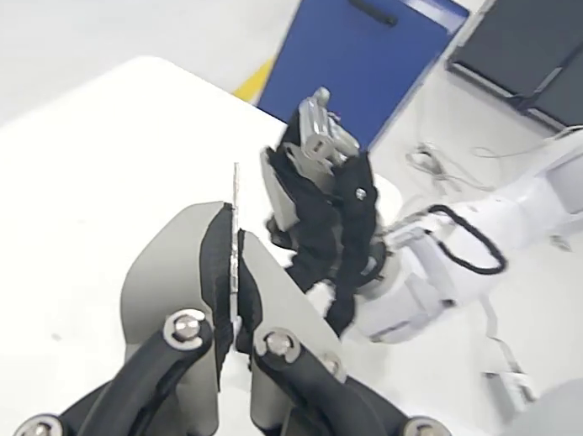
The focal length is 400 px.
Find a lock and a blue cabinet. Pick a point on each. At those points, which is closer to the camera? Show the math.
Lock: pixel (320, 137), depth ≈ 24.7 cm
Blue cabinet: pixel (361, 39), depth ≈ 110.0 cm
Comparison: 24.7 < 110.0
Closer to the camera: lock
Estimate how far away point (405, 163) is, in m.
2.339
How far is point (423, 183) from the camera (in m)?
2.258
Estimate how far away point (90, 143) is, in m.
0.581
